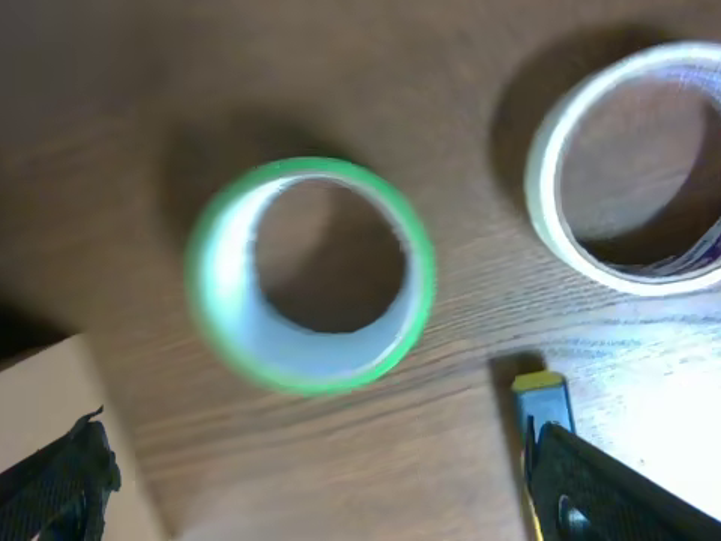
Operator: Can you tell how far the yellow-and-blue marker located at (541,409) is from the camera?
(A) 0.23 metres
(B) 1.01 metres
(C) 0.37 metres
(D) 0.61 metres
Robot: A
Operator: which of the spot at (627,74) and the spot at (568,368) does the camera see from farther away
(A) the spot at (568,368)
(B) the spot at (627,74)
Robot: A
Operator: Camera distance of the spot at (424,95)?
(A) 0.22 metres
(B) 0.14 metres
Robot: A
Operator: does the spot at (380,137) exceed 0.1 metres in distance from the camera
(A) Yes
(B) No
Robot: A
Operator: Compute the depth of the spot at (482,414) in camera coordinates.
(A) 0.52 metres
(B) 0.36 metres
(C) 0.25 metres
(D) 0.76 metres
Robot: C
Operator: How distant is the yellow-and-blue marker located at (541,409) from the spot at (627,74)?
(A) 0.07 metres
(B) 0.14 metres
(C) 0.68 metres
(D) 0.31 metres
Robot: B
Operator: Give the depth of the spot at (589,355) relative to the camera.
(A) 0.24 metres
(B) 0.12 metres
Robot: A
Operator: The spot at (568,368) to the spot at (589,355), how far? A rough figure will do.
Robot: 0.01 metres
